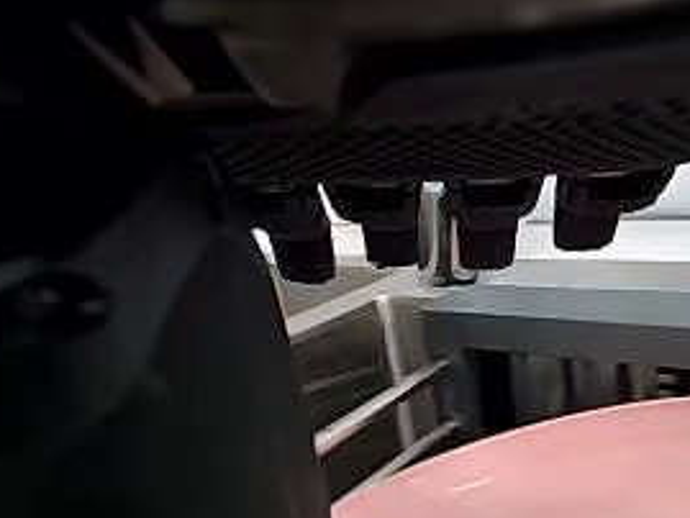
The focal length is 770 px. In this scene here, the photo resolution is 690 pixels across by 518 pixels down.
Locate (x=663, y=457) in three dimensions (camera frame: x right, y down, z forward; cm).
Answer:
(11.8, 7.3, 27.0)

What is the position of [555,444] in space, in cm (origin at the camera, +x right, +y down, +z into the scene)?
(8.7, 7.6, 30.5)

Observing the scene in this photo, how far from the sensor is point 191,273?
0.06 metres

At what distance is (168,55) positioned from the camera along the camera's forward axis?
0.05 metres

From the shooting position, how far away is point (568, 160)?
0.09 meters

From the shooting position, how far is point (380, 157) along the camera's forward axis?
75 millimetres

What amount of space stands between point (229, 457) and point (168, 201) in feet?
0.06

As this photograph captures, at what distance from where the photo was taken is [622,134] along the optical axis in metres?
0.07

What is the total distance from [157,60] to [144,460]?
2.6 centimetres

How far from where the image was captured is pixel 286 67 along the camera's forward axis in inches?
2.17

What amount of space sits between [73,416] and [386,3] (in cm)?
3.2

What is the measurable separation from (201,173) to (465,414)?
332mm

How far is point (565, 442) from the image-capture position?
30.3 cm

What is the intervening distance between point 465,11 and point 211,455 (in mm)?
34

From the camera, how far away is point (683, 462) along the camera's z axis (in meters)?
0.26

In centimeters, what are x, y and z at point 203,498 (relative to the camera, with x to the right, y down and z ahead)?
(-1.0, 1.7, 5.4)

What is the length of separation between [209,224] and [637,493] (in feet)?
0.82

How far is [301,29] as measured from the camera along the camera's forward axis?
52 mm
